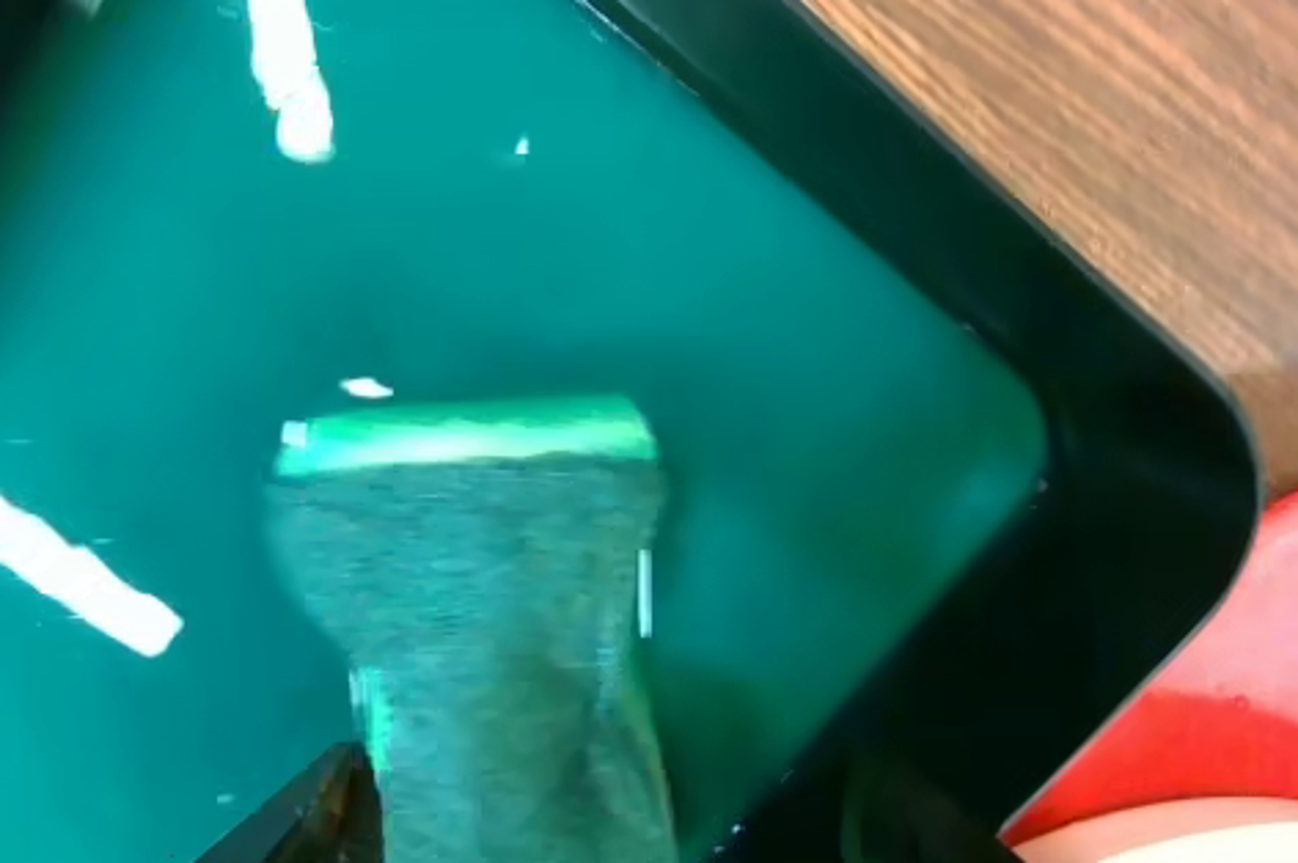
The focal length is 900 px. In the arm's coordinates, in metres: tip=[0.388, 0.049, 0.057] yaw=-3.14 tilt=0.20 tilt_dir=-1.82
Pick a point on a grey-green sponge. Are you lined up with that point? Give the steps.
Grey-green sponge: at (477, 581)
Where the gripper would land: (596, 628)
Offset right in the image: about -0.018 m
Offset up in the image: about 0.008 m
Image right, in the arm's axes = (cos(yaw), sin(yaw)) = (cos(-3.14), sin(-3.14)) = (-1.000, -0.002)
Image up, in the arm's axes = (-sin(yaw), cos(yaw)) = (0.002, -1.000)
Move = offset right * image right + offset up * image up = -0.018 * (-1.000, -0.002) + 0.008 * (0.002, -1.000) = (0.018, -0.008) m
Goal = tip + move = (0.388, 0.049) + (0.018, -0.008) = (0.406, 0.041) m
Distance to move = sqrt(0.018^2 + (-0.008)^2) = 0.01970 m
Lined up (within 0.02 m)? 0.01970 < 0.02, so yes
